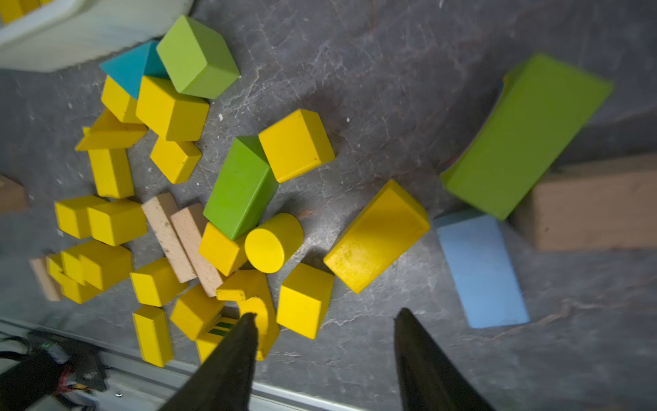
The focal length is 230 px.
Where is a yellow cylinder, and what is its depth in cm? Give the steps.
Location: (274, 240)
Edges: (249, 260), (301, 226)
Span in the image = √((301 - 249)² + (260 - 226)²) = 62 px
True span ≈ 4.2 cm
Distance = focal length × true span / span in the image = 230 × 4.2 / 62 = 15.6 cm
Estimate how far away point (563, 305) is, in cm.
12.8
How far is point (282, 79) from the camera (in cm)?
15.2
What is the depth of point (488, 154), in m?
0.10
